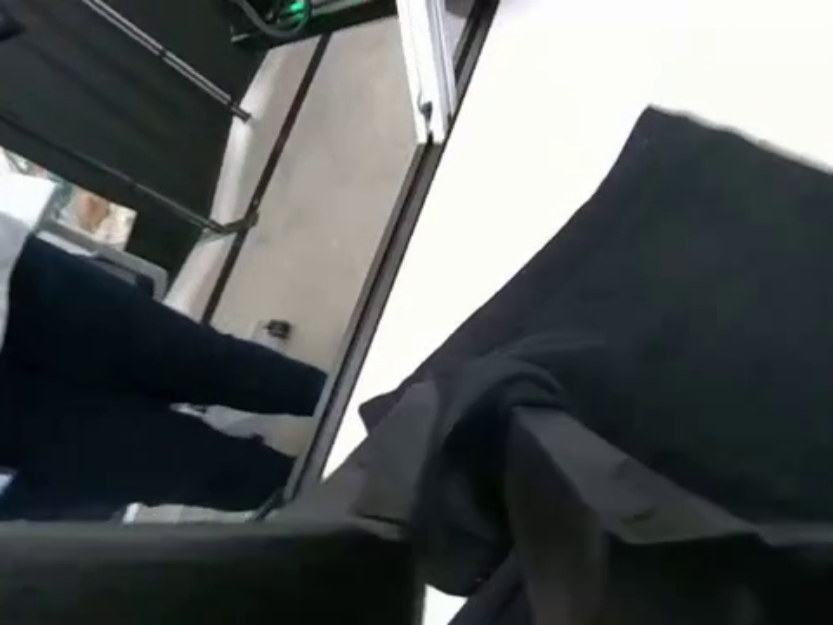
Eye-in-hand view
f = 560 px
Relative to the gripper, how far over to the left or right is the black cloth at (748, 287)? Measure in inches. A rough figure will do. 4 to the right
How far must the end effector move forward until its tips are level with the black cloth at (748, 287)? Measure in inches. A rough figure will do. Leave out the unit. 4
